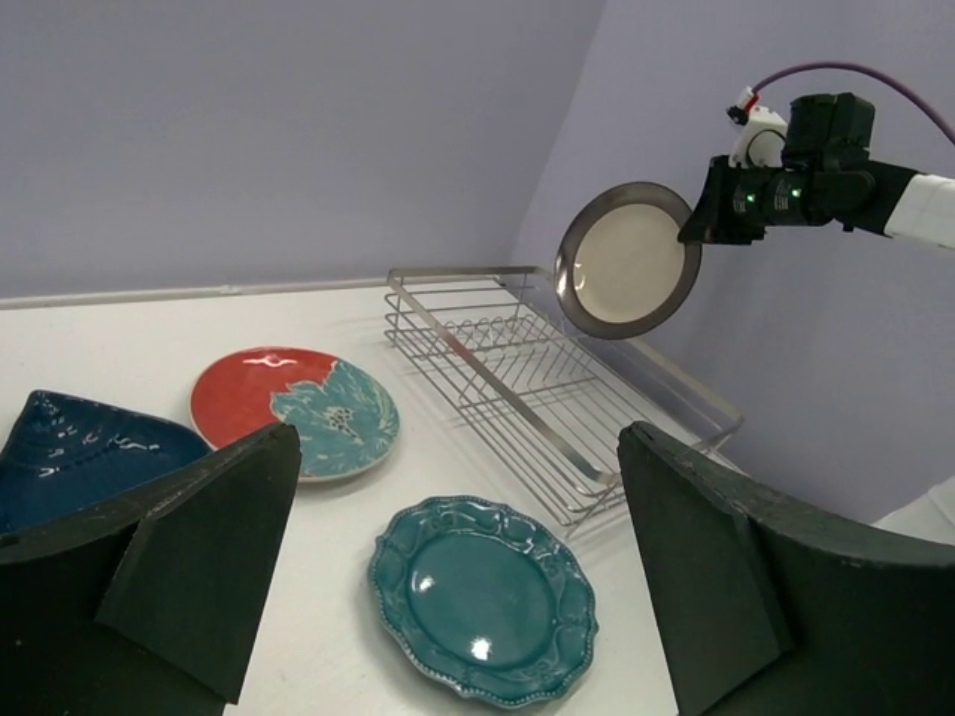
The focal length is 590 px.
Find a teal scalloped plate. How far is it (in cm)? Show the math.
Pixel: (481, 597)
Opposite edges: (379, 537), (590, 664)
Apparent size = √((590 − 379)² + (664 − 537)²) = 246 px
True size ≈ 20.2 cm
Depth = focal length × true size / apparent size = 590 × 20.2 / 246 = 48.4 cm
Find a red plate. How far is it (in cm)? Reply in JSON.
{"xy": [291, 410], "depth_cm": 61.3}
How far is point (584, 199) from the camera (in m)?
1.023
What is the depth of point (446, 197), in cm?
97.2
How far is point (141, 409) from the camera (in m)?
0.559
